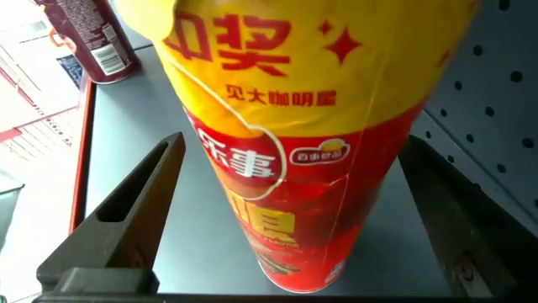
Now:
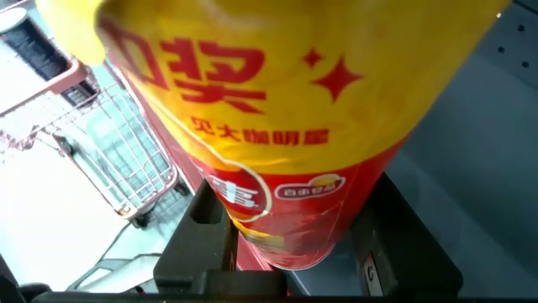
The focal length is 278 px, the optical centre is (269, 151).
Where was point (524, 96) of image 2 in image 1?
[417, 212]
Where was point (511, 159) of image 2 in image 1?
[360, 283]
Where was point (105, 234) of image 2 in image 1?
hidden
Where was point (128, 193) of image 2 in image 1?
hidden
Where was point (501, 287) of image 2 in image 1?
out of view
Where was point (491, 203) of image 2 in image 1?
out of view
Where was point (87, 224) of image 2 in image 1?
hidden
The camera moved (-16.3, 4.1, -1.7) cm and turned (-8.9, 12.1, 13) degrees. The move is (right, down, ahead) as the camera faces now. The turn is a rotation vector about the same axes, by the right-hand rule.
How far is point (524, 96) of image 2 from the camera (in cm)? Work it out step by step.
Match in image 1: (417, 212)
Lens distortion: small
Without the rotation = (417, 212) rotated by (8.9, -12.1, -13) degrees = (351, 140)
Parallax in x = 351 - 524 = -173 px
Pixels from centre = 351 - 269 = 82 px
Depth = (focal length * move right - pixels from centre * move ahead) / parallax = (278 * (-16.3) - 82 * (-1.7)) / (-173) = (-4531.4 - (-139.4)) / (-173) = -4392 / (-173) = 25.4 cm
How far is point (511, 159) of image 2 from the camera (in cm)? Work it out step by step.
Match in image 1: (360, 283)
Lens distortion: small
Without the rotation = (360, 283) rotated by (8.9, -12.1, -13) degrees = (315, 214)
Parallax in x = 315 - 511 = -196 px
Pixels from centre = 315 - 269 = 46 px
Depth = (focal length * move right - pixels from centre * move ahead) / parallax = (278 * (-16.3) - 46 * (-1.7)) / (-196) = (-4531.4 - (-78.2)) / (-196) = -4453.2 / (-196) = 22.7 cm
